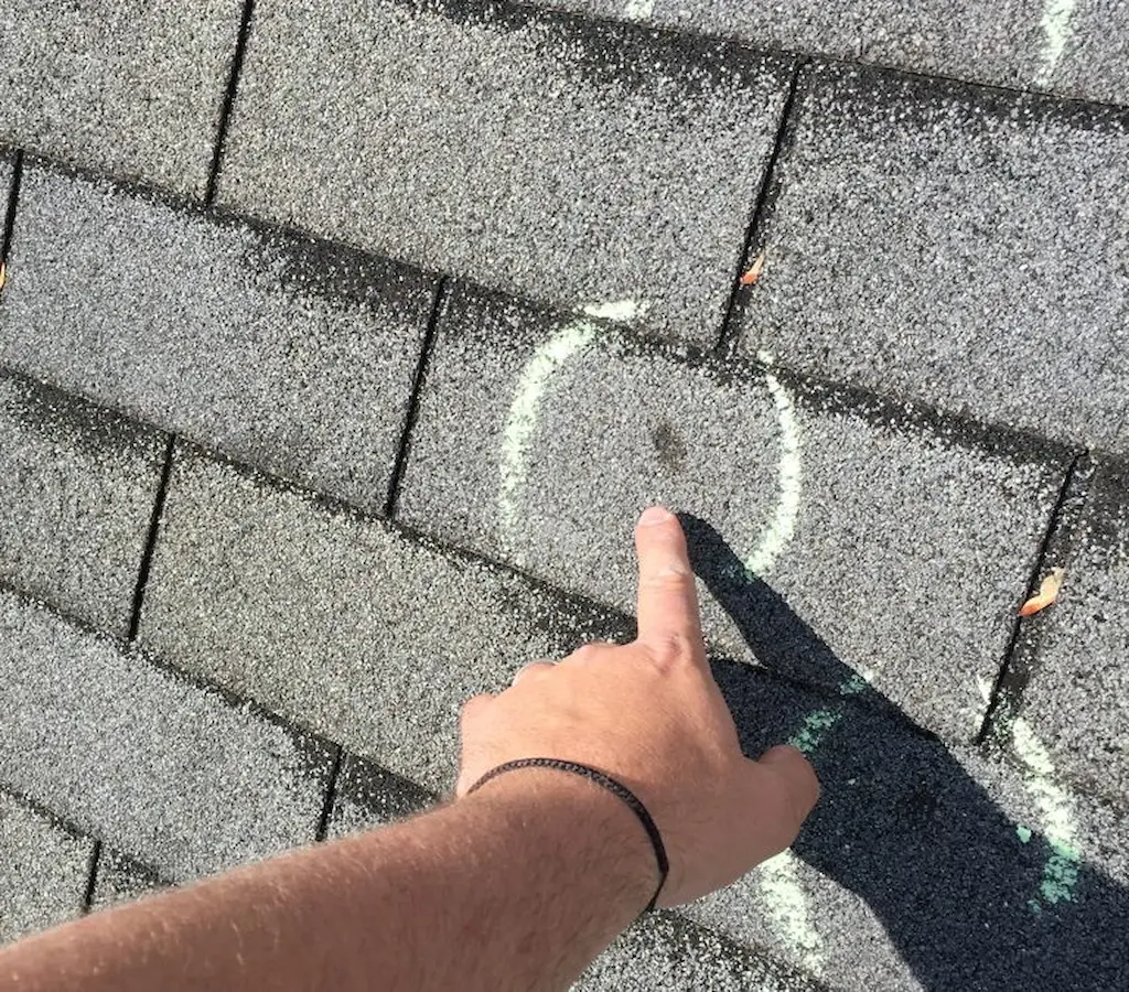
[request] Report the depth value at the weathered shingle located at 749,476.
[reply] 0.786 m
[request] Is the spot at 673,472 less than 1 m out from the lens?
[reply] Yes
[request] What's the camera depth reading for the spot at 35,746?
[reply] 0.977 m
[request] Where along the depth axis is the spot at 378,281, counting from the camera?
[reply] 0.854 m
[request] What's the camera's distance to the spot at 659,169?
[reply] 0.797 m
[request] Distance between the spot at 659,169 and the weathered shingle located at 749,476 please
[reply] 0.155 m
